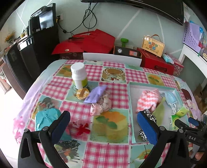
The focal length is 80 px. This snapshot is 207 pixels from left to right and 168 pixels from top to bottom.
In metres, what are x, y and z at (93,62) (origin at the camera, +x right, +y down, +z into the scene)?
(-0.056, -0.154, 0.450)

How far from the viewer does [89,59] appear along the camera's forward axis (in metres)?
0.523

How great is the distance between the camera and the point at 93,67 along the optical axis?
1.370ft

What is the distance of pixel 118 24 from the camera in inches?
21.19

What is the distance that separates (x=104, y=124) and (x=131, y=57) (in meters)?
0.436

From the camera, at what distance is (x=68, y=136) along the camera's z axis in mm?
172

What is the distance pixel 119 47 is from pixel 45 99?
493 millimetres

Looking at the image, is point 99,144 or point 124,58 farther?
point 124,58

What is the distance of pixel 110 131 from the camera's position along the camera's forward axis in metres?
0.211

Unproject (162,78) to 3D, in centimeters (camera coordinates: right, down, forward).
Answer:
(36.5, -6.4, 39.0)

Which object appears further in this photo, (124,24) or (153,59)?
(124,24)

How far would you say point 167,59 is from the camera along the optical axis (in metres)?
0.482

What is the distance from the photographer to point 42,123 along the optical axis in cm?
13.0

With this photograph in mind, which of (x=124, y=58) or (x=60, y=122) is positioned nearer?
(x=60, y=122)

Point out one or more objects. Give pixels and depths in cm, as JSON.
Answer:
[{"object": "checked tabletop", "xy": [116, 93], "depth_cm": 31.1}]

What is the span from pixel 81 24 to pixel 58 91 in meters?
0.681

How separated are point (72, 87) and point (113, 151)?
0.291m

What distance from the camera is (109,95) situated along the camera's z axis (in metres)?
0.303
